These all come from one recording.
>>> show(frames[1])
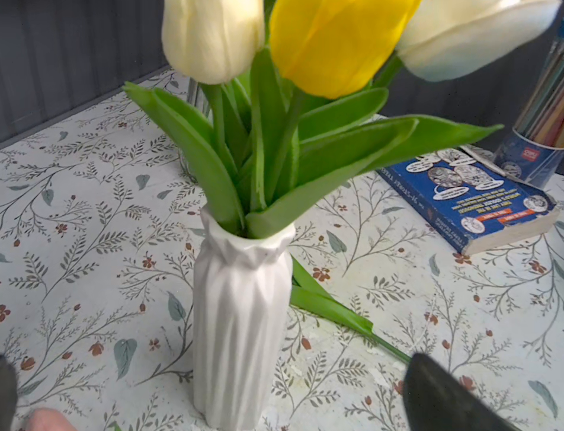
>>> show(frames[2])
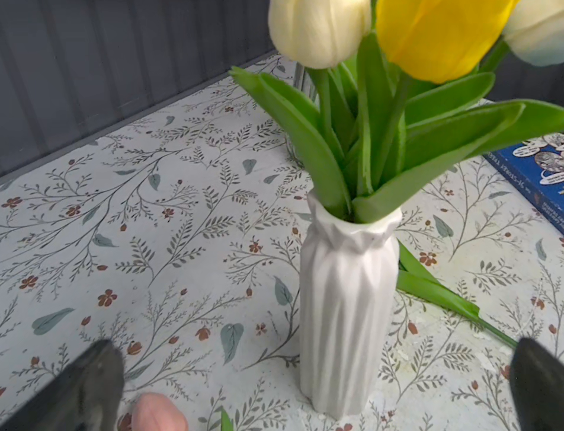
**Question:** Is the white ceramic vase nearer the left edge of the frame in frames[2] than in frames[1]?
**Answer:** No

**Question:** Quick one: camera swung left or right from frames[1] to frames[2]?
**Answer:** Left

